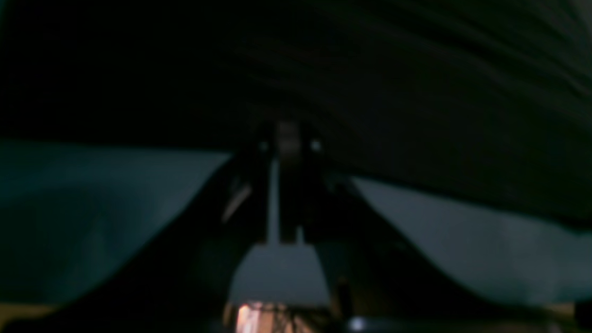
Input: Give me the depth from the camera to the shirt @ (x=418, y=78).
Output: around 20.2 cm
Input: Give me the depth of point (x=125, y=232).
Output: around 13.1 cm
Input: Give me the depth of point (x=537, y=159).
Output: around 23.6 cm
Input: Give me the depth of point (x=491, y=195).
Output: around 21.4 cm
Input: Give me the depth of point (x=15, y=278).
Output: around 11.5 cm
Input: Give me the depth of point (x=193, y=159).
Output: around 14.5 cm
